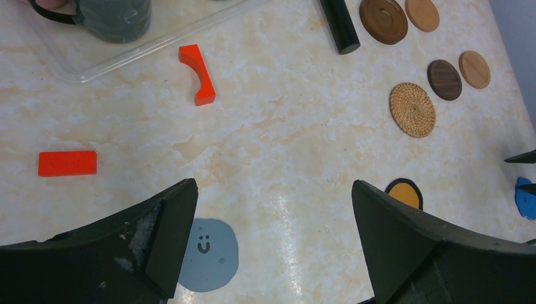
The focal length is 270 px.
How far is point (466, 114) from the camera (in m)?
0.562
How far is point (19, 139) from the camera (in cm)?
29.1
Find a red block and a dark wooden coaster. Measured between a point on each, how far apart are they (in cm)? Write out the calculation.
Red block: pixel (67, 163), depth ~ 29.2 cm
Dark wooden coaster: pixel (444, 76), depth ~ 55.4 cm
Difference in the image plane ~ 59.7 cm
Depth difference = 55.4 - 29.2 = 26.2 cm
Straight-line distance = sqrt(difference in the image plane**2 + depth difference**2) = sqrt(59.7**2 + 26.2**2) = 65.2 cm
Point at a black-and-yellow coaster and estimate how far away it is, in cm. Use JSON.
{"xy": [402, 189], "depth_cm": 45.6}
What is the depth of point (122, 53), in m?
0.349
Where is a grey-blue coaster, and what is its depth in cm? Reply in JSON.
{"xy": [209, 268], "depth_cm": 32.6}
